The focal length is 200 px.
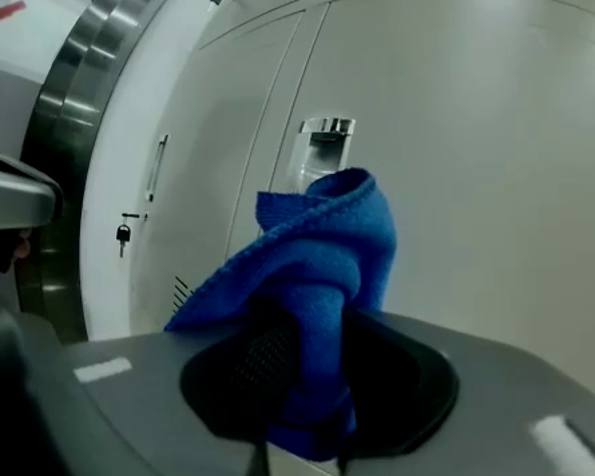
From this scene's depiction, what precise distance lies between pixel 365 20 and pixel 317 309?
21.0 centimetres

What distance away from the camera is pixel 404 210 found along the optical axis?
97 mm

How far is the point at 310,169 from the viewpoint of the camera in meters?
0.13

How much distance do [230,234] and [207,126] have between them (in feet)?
0.44

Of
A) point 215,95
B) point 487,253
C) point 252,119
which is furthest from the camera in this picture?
point 215,95

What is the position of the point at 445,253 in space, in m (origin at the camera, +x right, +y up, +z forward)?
(0.073, -0.010, 0.086)

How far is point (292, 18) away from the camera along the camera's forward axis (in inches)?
5.62

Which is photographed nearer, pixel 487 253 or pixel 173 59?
pixel 487 253

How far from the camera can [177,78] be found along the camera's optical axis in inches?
11.72

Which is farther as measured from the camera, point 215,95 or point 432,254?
point 215,95

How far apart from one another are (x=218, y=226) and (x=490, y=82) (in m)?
0.23

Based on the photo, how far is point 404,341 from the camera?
0.06 m

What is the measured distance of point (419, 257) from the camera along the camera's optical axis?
0.306 ft

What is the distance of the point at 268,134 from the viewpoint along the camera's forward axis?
15.0cm

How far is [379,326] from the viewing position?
0.07m

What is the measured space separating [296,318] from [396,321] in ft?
0.14

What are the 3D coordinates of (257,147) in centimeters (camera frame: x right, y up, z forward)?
(-3.5, 7.3, 15.6)
